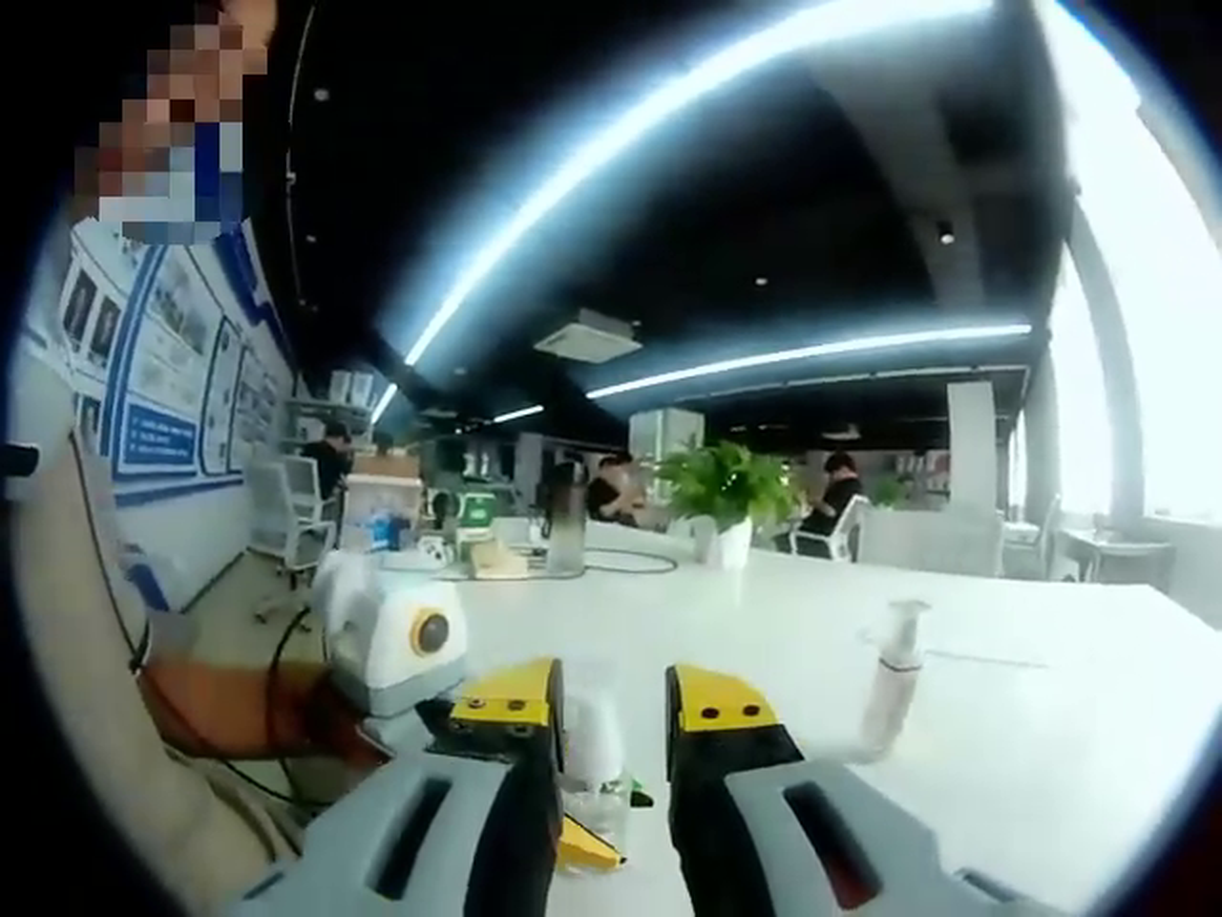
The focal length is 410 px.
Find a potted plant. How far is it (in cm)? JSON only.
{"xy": [728, 488], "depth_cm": 92.8}
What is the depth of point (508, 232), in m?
2.39
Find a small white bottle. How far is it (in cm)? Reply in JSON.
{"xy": [902, 658], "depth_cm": 20.6}
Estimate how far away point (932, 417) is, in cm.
436.8
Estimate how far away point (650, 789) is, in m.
0.20
